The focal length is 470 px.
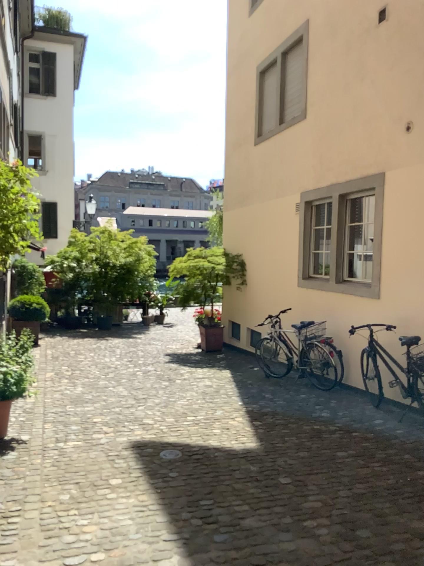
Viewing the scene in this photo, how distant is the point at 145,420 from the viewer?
483 centimetres

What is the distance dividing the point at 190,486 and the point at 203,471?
289 mm

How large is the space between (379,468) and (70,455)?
8.17ft

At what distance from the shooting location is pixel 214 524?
2.77 metres

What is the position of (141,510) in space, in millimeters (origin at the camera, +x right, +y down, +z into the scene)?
(-446, 1427, 2922)

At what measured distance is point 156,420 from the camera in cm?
483

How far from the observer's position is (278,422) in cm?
487

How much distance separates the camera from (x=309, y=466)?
12.1 ft

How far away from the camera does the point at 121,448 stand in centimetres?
402

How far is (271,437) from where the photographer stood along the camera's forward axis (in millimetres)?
4363

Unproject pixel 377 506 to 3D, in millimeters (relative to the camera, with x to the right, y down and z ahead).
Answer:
(1062, 1448, 3023)

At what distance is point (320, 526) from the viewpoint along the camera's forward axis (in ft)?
9.09

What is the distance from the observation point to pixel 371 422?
4.98 meters

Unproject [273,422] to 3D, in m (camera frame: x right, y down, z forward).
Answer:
(0.63, 1.46, 4.86)
